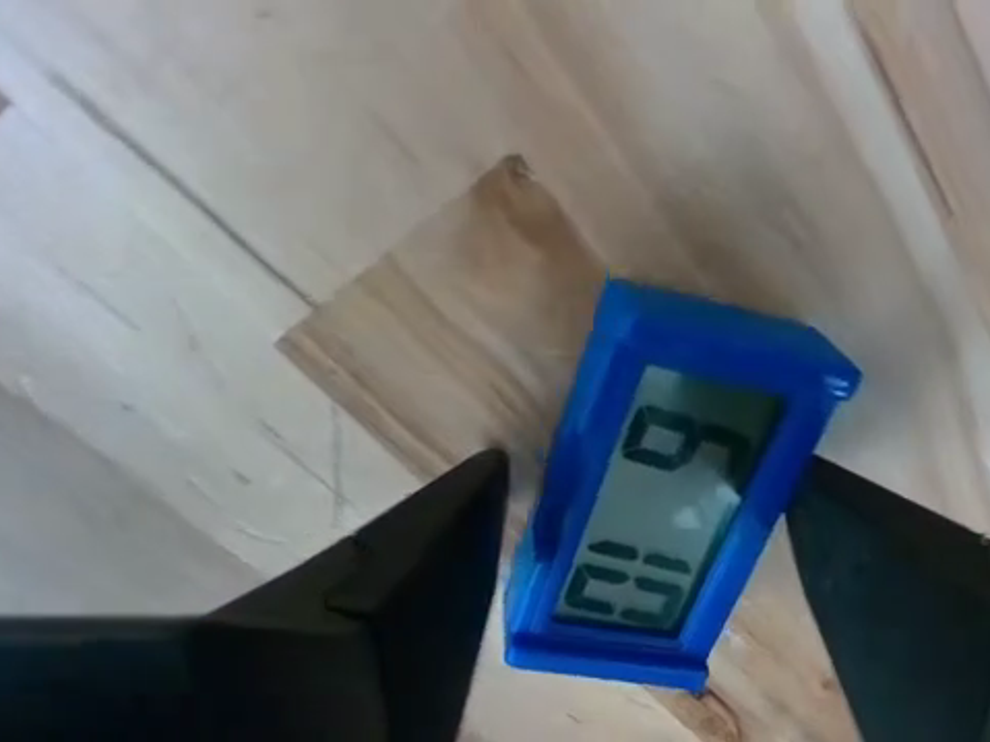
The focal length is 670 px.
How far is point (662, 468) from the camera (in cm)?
8.5
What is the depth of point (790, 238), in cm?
8.7
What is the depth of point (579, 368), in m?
0.09
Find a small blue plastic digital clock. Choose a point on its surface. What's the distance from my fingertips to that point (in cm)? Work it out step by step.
Where the fingertips would meet: at (643, 496), depth: about 11.0 cm
Small blue plastic digital clock: at (670, 497), depth: about 8.7 cm
Forward = object depth - fingertip depth = 8.7 - 11.0 = -2.3 cm
Right of the fingertips: about 0.2 cm
Down from the fingertips: about -0.4 cm
Total distance = sqrt(forward^2 + right^2 + down^2) = sqrt((-2.3)^2 + 0.2^2 + (-0.4)^2) = 2.3 cm
